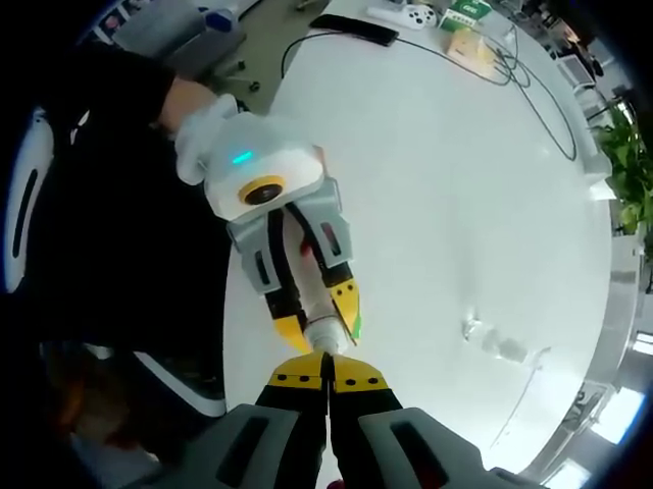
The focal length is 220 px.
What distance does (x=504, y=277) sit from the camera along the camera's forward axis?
0.831 ft

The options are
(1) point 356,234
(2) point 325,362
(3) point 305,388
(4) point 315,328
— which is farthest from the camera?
(1) point 356,234

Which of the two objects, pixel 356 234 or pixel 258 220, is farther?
pixel 356 234

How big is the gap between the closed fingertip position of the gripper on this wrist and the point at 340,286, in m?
0.043

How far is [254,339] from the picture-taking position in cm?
23.0

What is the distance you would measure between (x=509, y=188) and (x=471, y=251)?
0.142 meters

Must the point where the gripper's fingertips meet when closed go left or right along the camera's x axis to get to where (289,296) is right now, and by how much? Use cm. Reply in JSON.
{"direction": "left", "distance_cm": 4.7}

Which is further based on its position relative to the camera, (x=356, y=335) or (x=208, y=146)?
(x=356, y=335)

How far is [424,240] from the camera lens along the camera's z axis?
9.66 inches

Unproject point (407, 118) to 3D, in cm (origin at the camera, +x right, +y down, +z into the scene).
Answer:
(9.9, -18.5, 24.7)

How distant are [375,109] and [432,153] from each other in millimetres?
96

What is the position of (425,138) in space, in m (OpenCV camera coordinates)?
(0.123, -0.156, 0.248)

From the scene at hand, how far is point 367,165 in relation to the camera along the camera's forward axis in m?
0.242

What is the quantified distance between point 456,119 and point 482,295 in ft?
0.884

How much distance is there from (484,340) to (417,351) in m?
0.105

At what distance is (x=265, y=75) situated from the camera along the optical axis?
3.112ft

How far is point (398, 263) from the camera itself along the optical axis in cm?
24.3

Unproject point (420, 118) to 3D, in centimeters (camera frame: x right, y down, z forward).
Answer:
(12.0, -19.0, 24.8)

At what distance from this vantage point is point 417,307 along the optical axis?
0.244 m

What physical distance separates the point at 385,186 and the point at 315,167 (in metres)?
0.141

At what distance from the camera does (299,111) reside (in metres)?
0.238

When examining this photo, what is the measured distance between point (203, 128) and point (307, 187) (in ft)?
0.258

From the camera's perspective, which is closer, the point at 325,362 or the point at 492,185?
the point at 325,362

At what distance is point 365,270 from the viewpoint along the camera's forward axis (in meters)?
0.240

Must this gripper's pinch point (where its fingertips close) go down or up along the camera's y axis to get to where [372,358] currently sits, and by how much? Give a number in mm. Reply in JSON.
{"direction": "down", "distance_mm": 75}

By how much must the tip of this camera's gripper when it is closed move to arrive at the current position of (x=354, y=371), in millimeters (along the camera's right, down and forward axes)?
(-3, -3, -43)

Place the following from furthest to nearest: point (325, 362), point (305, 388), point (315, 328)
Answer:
point (315, 328)
point (325, 362)
point (305, 388)
